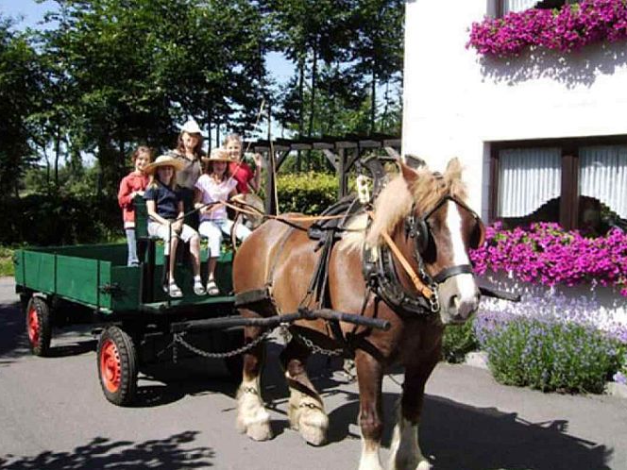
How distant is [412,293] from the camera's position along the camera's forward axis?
12.6ft

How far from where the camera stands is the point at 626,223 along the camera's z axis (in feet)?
26.3

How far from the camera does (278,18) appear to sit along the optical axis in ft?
71.5

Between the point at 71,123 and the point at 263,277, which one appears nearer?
the point at 263,277

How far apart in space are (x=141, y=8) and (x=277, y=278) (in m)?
17.8

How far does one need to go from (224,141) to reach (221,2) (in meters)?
16.4

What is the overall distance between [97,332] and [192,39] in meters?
15.3

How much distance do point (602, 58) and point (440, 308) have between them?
570 cm

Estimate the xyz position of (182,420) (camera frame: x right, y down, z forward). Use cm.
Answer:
(-111, 157, 573)

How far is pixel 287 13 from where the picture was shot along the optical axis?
70.1 ft

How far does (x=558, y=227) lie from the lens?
26.9 feet

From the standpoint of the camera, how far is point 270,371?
24.7ft

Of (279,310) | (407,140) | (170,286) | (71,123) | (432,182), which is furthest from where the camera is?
(71,123)

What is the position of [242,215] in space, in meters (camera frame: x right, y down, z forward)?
(-0.71, -0.19, 6.76)

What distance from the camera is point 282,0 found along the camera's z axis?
2146cm

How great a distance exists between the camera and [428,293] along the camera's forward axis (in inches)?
145

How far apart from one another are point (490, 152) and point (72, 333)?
6.43 meters

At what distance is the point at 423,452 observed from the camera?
5032mm

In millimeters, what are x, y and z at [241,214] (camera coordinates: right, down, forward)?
(-708, -199, 6634)

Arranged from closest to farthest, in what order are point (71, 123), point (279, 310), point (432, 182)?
point (432, 182) < point (279, 310) < point (71, 123)

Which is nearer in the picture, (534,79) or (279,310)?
(279,310)

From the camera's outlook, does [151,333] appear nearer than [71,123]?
Yes

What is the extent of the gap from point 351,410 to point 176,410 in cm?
157
